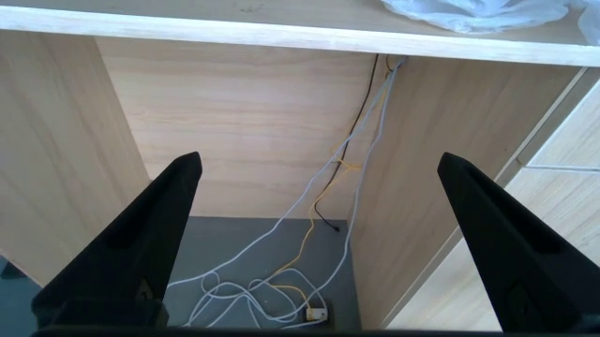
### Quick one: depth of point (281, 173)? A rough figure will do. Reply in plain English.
The camera is 108 cm from point (281, 173).

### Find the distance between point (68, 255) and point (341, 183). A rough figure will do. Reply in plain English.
Roughly 80 cm.

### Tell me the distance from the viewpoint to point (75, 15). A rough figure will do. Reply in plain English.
Roughly 24 cm from the viewpoint.

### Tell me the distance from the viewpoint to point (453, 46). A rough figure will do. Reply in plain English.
27 cm.

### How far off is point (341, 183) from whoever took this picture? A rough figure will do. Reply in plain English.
I'd estimate 111 cm.

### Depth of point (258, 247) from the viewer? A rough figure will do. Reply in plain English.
Roughly 117 cm.

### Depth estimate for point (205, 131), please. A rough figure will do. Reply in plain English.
94 cm or so.

